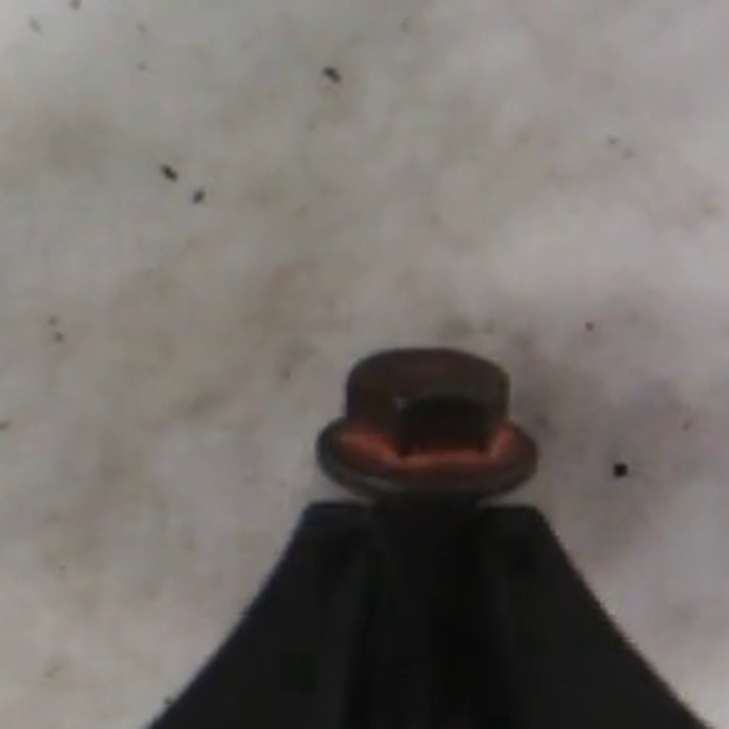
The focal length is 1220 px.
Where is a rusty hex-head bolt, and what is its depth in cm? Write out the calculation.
Position in the image: (427, 427)
Endpoints: (333, 422), (512, 422)
Size in pixels = 512 − 333 = 179 px
Actual size ≈ 1.7 cm
Distance = focal length × actual size / size in pixels = 1220 × 1.7 / 179 = 11.6 cm
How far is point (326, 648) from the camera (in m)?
0.087
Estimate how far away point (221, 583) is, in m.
0.129
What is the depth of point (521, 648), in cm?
8.7
